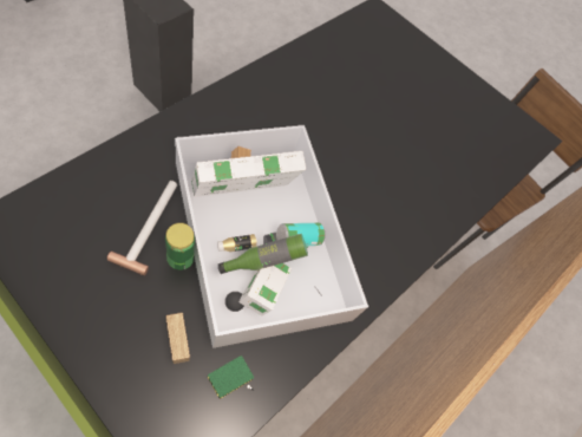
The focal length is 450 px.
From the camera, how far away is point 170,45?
2273mm

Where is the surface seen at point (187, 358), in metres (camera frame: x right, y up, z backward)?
(-0.262, -0.352, -1.098)

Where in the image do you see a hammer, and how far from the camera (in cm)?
(143,235), 124.8 cm

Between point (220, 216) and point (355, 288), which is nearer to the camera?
point (355, 288)

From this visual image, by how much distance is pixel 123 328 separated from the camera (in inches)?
44.54

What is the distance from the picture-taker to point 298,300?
1.277 meters

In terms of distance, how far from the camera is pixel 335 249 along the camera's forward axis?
4.319 feet

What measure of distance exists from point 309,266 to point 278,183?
0.274 meters

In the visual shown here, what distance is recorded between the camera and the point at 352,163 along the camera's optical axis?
5.154 feet

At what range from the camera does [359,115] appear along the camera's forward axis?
5.542 ft

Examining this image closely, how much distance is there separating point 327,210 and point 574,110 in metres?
1.315

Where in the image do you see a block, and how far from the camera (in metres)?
[177,338], 1.110 metres

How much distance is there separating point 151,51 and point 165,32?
0.519 feet

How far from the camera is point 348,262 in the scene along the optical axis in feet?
4.084

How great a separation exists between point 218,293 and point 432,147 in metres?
0.941

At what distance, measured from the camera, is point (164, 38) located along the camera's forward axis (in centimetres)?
220.9

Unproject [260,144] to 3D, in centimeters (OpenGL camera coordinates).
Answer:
(-10.2, 23.0, -145.6)

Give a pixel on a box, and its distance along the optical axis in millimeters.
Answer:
(247, 173), 1239 millimeters
